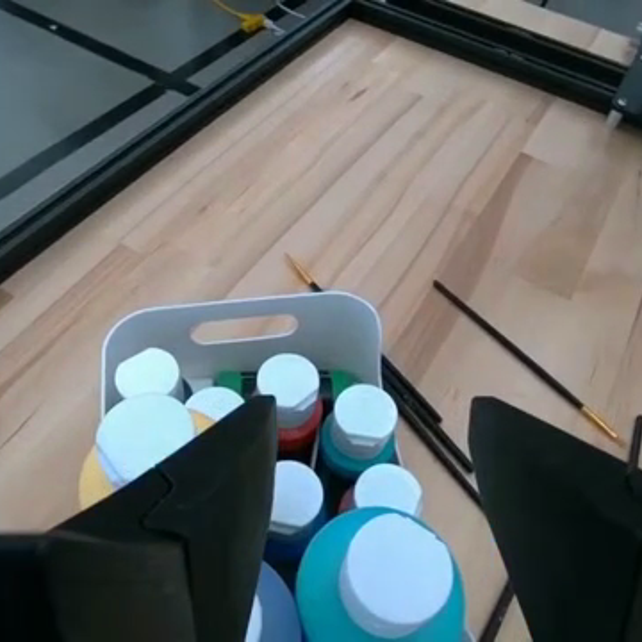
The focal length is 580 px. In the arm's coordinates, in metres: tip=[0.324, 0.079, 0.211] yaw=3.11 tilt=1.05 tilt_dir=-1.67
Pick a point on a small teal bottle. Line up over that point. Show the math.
Small teal bottle: at (380, 591)
Going straight down, the gripper lands at: (332, 559)
Gap right in the image ≈ 0.008 m
Gap up in the image ≈ -0.015 m
Image right, in the arm's axes = (cos(yaw), sin(yaw)) = (cos(3.11), sin(3.11)) = (-1.000, 0.032)
Image up, in the arm's axes = (-sin(yaw), cos(yaw)) = (-0.032, -1.000)
Move = gap right * image right + gap up * image up = 0.008 * (-1.000, 0.032) + (-0.015) * (-0.032, -1.000) = (-0.008, 0.015) m
Goal = tip + move = (0.324, 0.079) + (-0.008, 0.015) = (0.316, 0.094) m
Length of the move = sqrt((-0.008)^2 + 0.015^2) = 0.017 m
Lined up already (within 0.02 m)? 0.017 < 0.02, so yes
